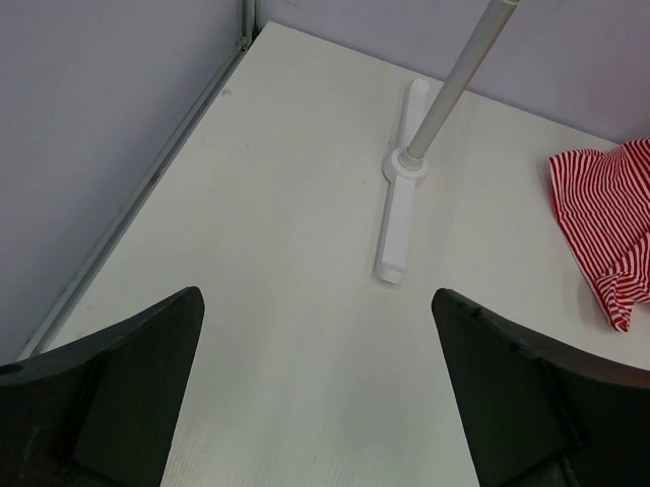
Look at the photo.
<question>For this image, is the camera closer to the point at (x=632, y=222) or not, when compared with the point at (x=334, y=400)? (Y/N)</question>
<answer>N</answer>
<question>The point at (x=295, y=244) to the point at (x=270, y=426), how far in cm? Tell me briefly.</question>
<answer>Somewhere around 20.8 centimeters.</answer>
<question>Tell me if the point at (x=270, y=426) is nearer to the camera than 20 centimeters. (Y/N)</question>
<answer>N</answer>
<question>Looking at this photo, what's the depth of the point at (x=576, y=350) in cm? Tell me briefly.</question>
<answer>Close to 8.7 centimeters.</answer>
<question>Depth estimate for the point at (x=429, y=366), please. I need it in cm. Tell me briefly.</question>
<answer>Roughly 44.1 centimeters from the viewpoint.</answer>
